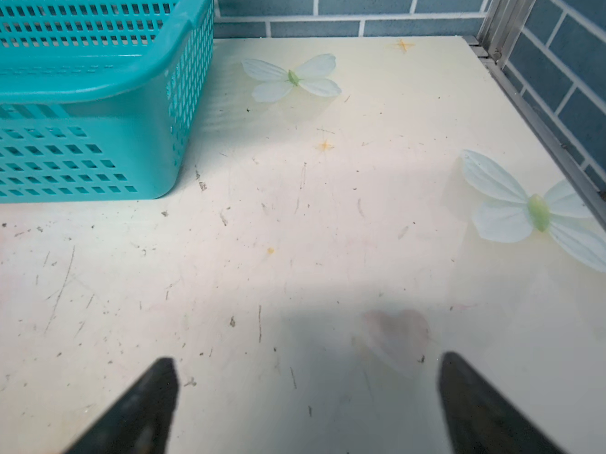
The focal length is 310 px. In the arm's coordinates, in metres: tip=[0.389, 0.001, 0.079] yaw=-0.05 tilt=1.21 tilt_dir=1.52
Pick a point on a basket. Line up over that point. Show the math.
Basket: at (47, 89)
Where the gripper would land: (301, 416)
Error right in the picture ≈ -0.103 m
Error up in the picture ≈ 0.088 m
Picture right, in the arm's axes = (cos(yaw), sin(yaw)) = (cos(-0.05), sin(-0.05)) = (0.999, -0.050)
Picture up, in the arm's axes = (-sin(yaw), cos(yaw)) = (0.050, 0.999)
Move = error right × picture right + error up × picture up = -0.103 × (0.999, -0.050) + 0.088 × (0.050, 0.999) = (-0.098, 0.093) m
Target = tip + move = (0.389, 0.001) + (-0.098, 0.093) = (0.291, 0.094) m
Length of the move = √((-0.098)² + 0.093²) = 0.135 m
Lined up already (within 0.02 m)? 0.135 ≥ 0.02, so no
